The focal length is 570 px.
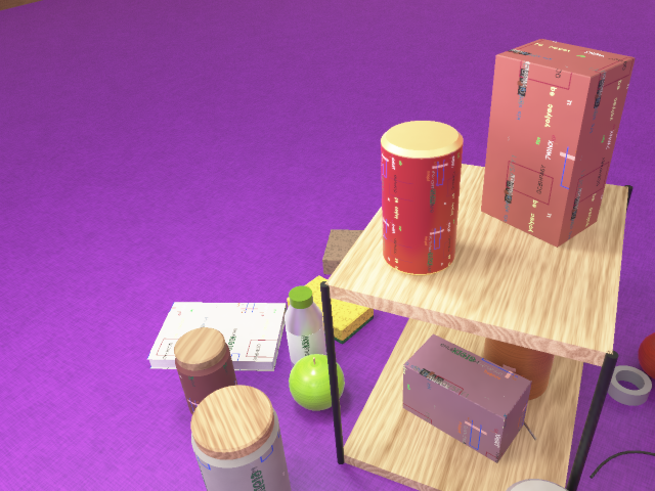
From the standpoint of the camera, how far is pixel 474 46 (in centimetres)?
190.9

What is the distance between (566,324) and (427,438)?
0.900 feet

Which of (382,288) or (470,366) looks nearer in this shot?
(382,288)

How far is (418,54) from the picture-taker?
6.162 feet

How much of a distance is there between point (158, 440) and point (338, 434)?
234 millimetres

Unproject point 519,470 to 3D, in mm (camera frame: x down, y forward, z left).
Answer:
(242, 617, -207)

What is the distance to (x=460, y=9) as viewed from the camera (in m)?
2.326

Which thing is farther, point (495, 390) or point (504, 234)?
point (495, 390)

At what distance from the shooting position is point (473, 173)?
65.6cm

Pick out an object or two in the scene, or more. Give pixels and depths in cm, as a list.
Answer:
- bottle (304, 325): 71.8 cm
- jar (203, 364): 65.7 cm
- can (420, 195): 45.8 cm
- box (553, 136): 48.5 cm

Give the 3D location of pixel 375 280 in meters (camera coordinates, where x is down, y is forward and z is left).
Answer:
(0.031, 0.508, -0.042)

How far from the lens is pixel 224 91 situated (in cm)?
171.5

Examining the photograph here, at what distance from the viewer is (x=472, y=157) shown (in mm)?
1256

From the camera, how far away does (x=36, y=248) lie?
107.4 cm

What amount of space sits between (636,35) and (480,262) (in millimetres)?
1774

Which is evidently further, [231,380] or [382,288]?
[231,380]

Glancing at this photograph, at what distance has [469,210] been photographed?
0.592m

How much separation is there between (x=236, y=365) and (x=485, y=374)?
1.095 ft
